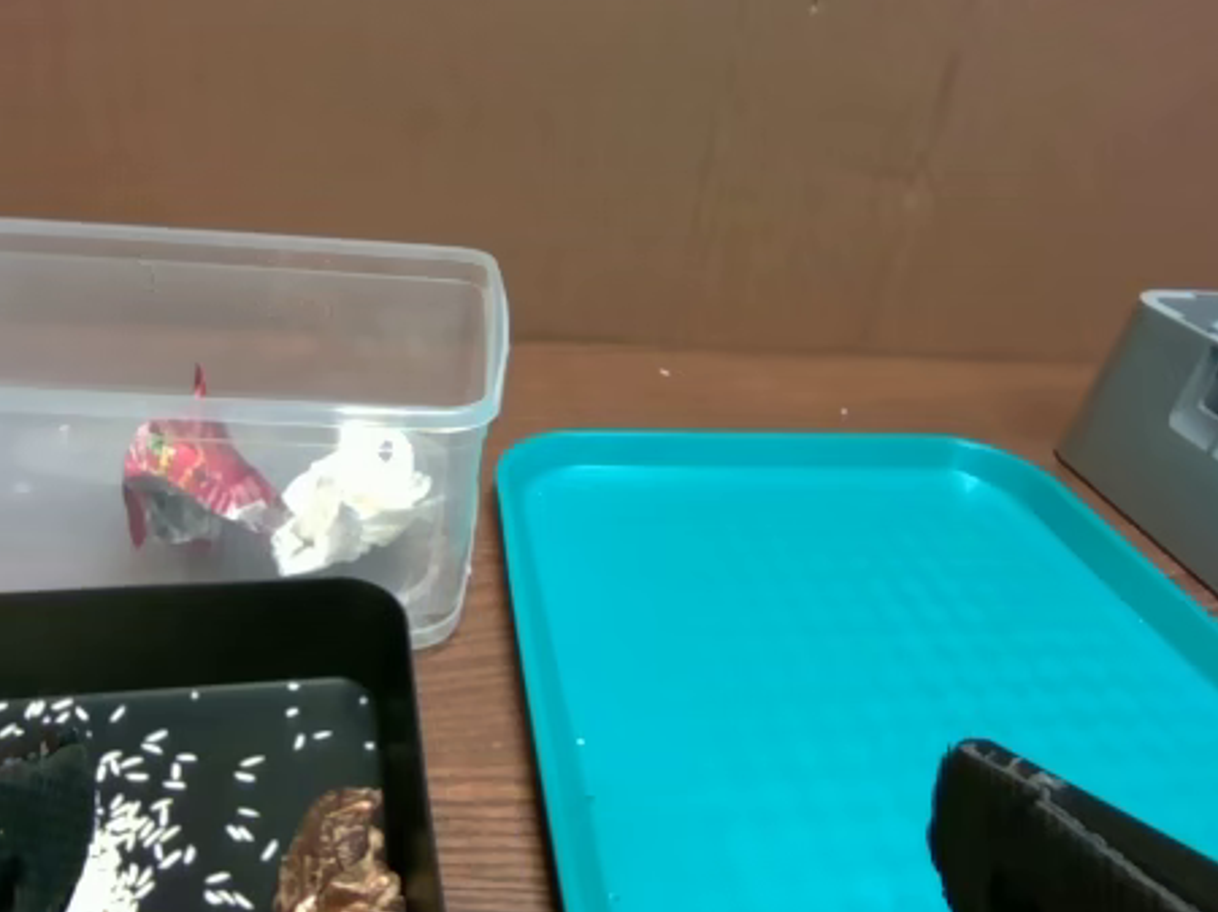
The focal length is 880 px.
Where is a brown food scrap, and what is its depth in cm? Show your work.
Pixel: (336, 905)
Edges: (282, 867), (388, 867)
Size in pixels = 388 - 282 = 106 px
Actual size ≈ 2.8 cm
Distance = focal length · actual size / size in pixels = 880 · 2.8 / 106 = 23.2 cm
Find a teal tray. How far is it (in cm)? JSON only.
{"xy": [818, 604], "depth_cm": 38.5}
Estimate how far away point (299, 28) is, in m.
0.51
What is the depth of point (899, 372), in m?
0.62
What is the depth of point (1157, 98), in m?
0.57
